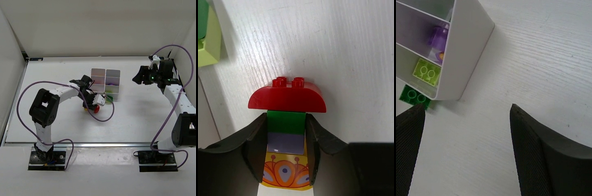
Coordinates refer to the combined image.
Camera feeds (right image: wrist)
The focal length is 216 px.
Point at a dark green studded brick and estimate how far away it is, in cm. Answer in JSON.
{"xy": [415, 97], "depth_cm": 34.6}
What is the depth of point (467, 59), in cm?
31.4
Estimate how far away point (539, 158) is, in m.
0.08
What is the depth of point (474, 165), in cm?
33.3
